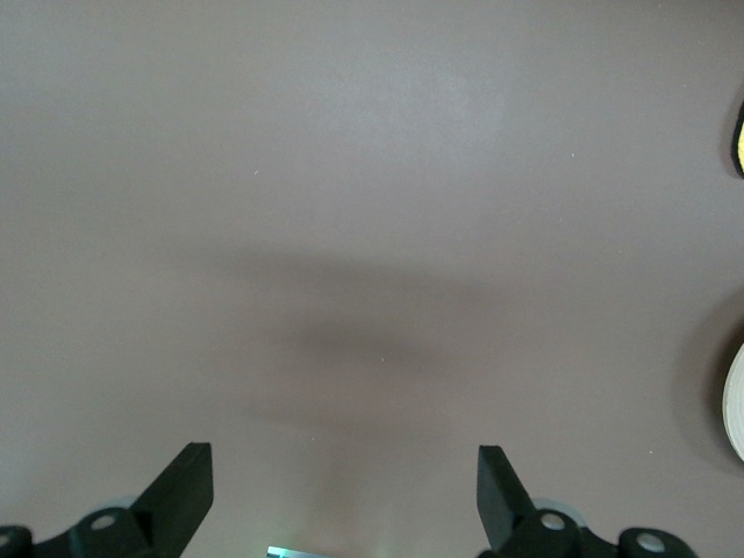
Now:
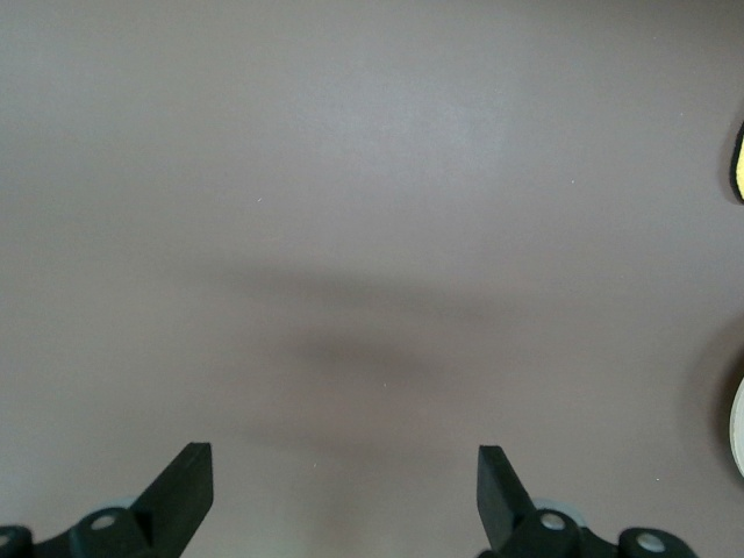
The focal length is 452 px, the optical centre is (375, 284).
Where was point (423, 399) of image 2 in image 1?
[421, 375]
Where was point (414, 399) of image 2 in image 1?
[412, 375]
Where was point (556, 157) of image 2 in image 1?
[556, 130]
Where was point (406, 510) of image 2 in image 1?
[403, 485]
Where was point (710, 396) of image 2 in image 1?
[705, 371]
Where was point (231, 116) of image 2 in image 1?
[225, 86]
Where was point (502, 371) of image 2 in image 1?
[500, 347]
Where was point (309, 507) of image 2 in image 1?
[307, 483]
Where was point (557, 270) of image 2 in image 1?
[556, 245]
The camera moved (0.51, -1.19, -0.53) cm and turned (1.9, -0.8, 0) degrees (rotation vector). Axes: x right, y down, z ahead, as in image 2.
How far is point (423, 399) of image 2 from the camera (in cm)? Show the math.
Match in image 1: (421, 375)
Lens distortion: small
Corrected for the turn = (421, 375) rotated by (-1.9, 0.8, 0) degrees = (428, 391)
Shift in y = 391 - 399 = -8 px, too small to triangulate
Depth ~ 58.7 cm
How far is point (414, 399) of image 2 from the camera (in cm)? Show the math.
Match in image 1: (412, 375)
Lens distortion: small
Corrected for the turn = (412, 375) rotated by (-1.9, 0.8, 0) degrees = (419, 391)
Shift in y = 391 - 399 = -8 px, too small to triangulate
Depth ~ 58.7 cm
